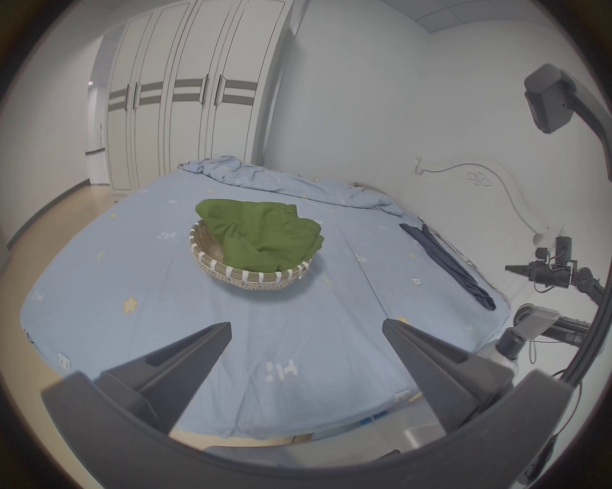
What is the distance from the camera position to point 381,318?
1.172 feet

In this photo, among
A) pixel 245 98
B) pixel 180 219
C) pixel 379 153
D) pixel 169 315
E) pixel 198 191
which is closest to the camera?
pixel 169 315

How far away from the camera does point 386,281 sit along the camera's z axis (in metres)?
0.482

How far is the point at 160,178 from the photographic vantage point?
714 mm

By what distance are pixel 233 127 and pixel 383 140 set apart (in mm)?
1682

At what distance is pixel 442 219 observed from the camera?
1095mm

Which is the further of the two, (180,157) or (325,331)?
(180,157)

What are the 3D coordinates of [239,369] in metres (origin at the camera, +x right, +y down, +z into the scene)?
(-0.103, 0.194, 0.206)

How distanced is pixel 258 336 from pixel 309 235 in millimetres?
237

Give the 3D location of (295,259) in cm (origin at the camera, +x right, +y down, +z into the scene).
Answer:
(-2.1, 3.2, 34.7)

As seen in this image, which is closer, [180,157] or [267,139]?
[180,157]

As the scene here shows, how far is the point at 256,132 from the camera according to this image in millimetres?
1168

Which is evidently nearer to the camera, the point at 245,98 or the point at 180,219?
the point at 180,219

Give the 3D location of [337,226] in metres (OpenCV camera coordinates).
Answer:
(0.138, -0.077, 0.713)

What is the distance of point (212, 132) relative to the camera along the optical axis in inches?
40.85

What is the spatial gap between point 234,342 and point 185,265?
220 millimetres

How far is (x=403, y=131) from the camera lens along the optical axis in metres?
1.526

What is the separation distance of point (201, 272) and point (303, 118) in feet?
5.926

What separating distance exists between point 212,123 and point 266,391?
5.122 feet

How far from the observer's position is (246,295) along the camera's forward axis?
0.325m

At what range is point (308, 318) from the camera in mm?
318

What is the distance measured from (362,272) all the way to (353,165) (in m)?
1.768

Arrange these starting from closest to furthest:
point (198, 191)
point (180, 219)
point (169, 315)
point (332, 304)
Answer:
point (169, 315) → point (332, 304) → point (180, 219) → point (198, 191)
